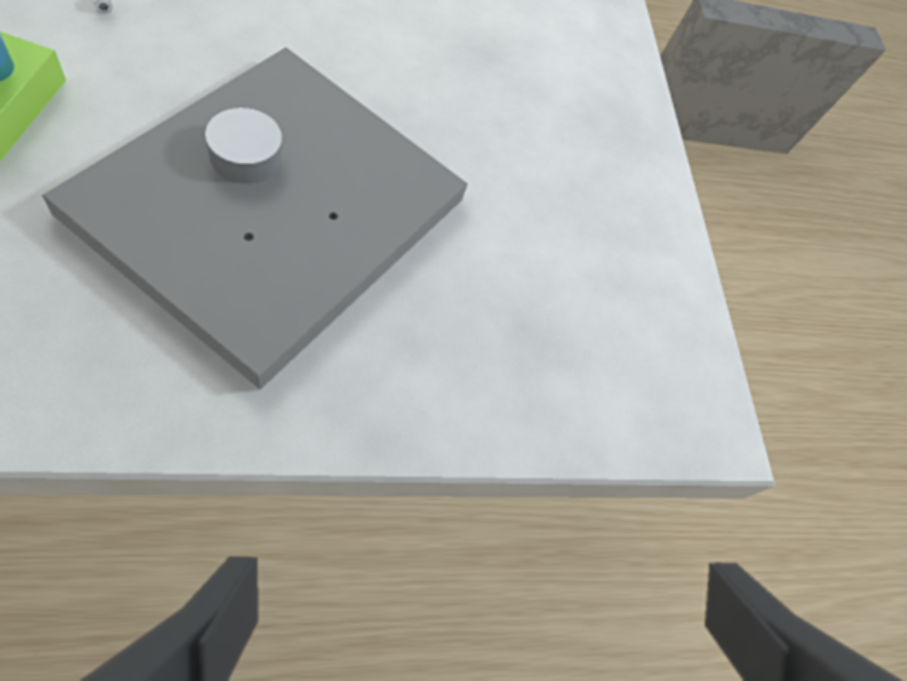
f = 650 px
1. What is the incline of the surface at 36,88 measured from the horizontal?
90°
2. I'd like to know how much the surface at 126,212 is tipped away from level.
0°
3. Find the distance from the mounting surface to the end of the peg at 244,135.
1.4 centimeters
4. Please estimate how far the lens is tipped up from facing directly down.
30°
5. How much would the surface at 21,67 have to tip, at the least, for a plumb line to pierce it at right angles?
1°
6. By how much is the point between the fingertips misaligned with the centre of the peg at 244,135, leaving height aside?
22.8 centimeters
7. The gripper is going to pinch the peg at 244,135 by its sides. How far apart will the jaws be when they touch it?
3.4 centimeters
